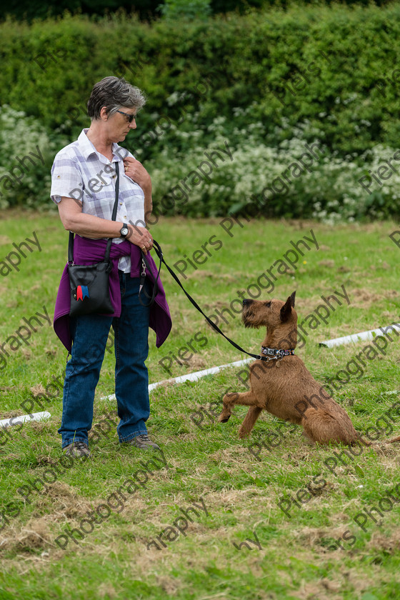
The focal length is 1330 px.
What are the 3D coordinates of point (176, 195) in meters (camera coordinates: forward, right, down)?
(25.45, -0.44, -2.00)

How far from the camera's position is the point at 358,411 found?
9945 millimetres

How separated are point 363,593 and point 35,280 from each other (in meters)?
13.0

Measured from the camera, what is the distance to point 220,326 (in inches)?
565

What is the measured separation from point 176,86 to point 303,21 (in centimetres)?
338

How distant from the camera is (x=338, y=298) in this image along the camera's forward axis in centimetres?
1575

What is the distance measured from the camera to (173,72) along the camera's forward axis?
1136 inches

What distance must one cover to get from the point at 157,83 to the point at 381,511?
22.5 metres

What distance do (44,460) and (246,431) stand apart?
55.0 inches

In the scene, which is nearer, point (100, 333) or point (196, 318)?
point (100, 333)

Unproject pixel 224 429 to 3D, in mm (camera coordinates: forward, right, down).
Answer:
(9586, 177, 932)

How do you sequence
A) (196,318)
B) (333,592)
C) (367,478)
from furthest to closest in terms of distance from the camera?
(196,318) > (367,478) > (333,592)

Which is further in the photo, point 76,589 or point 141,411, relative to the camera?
point 141,411

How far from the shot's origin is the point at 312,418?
8.36 meters

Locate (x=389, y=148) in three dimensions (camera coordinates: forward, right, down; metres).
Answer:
(25.11, 3.57, -2.86)

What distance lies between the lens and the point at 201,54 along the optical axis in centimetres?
2828

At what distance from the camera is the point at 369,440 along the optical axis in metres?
8.84

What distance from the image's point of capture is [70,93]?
2905 centimetres

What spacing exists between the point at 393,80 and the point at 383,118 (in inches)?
32.2

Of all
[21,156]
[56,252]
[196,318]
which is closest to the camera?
[196,318]

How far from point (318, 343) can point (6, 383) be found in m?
3.09

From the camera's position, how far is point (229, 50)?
28.0 metres
